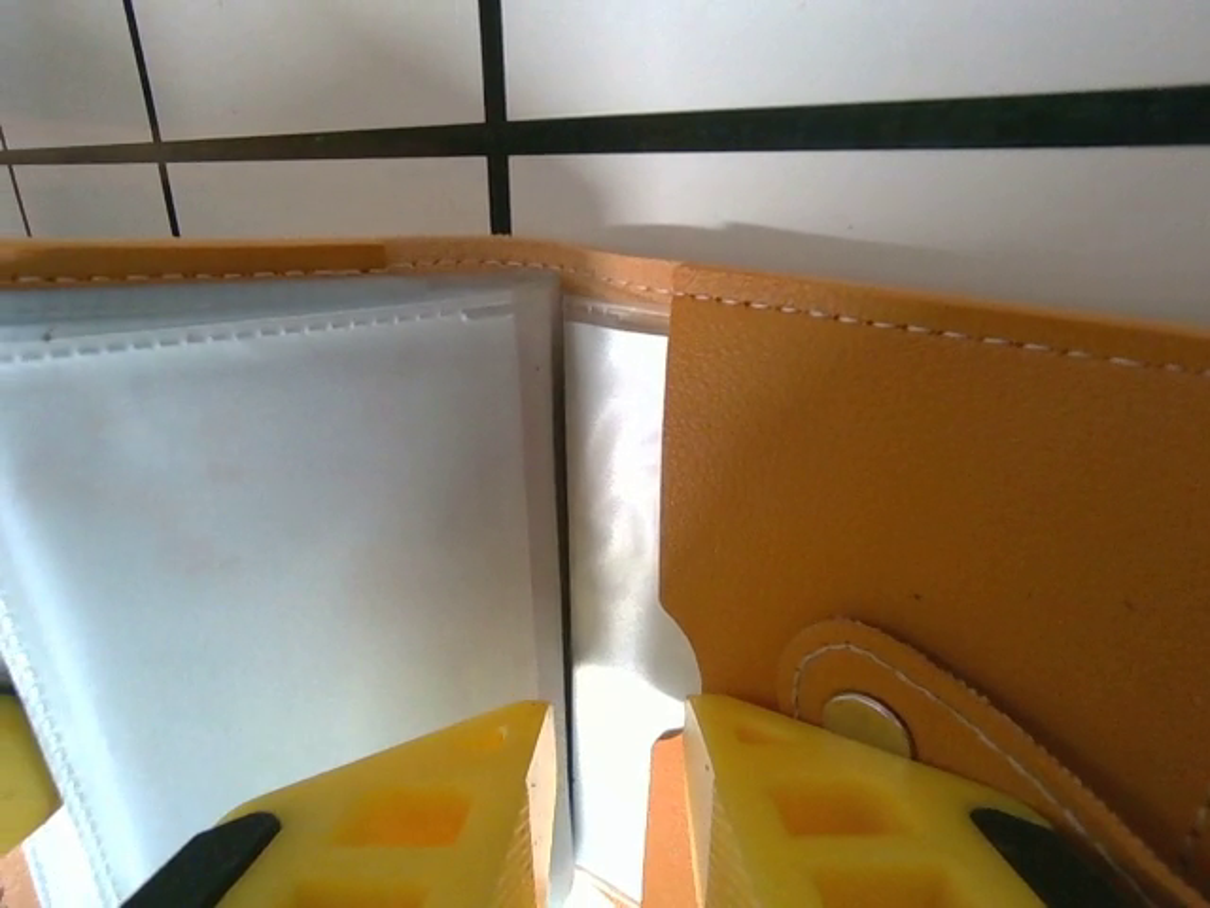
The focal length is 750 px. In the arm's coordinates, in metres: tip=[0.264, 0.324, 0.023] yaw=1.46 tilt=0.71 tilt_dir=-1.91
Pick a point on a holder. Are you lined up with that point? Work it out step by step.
Holder: pixel (929, 492)
Where the gripper would land if it went straight down: (658, 707)
Offset right in the image ~ 0.031 m
Offset up in the image ~ 0.038 m
Image right, in the arm's axes = (cos(yaw), sin(yaw)) = (cos(1.46), sin(1.46)) = (0.111, 0.994)
Image up, in the arm's axes = (-sin(yaw), cos(yaw)) = (-0.994, 0.111)
Move = offset right * image right + offset up * image up = 0.031 * (0.111, 0.994) + 0.038 * (-0.994, 0.111) = (-0.034, 0.035) m
Target = tip + move = (0.264, 0.324) + (-0.034, 0.035) = (0.230, 0.359) m
Distance to move = sqrt((-0.034)**2 + 0.035**2) = 0.049 m
Lined up (within 0.02 m)? 0.049 >= 0.02, so no
